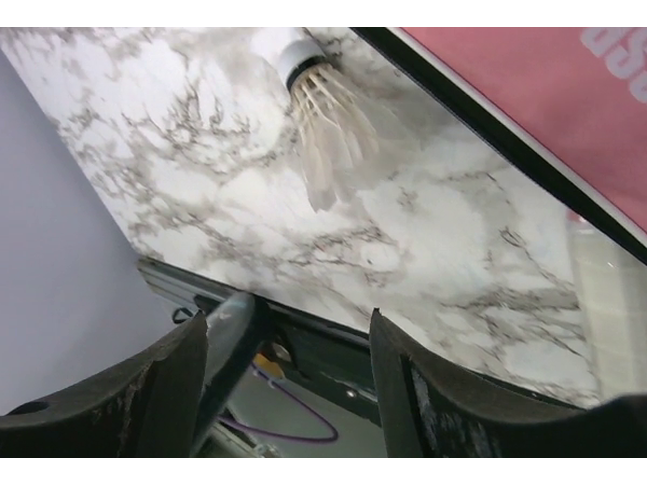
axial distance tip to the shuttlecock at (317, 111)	0.11 m
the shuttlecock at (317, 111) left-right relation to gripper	Right
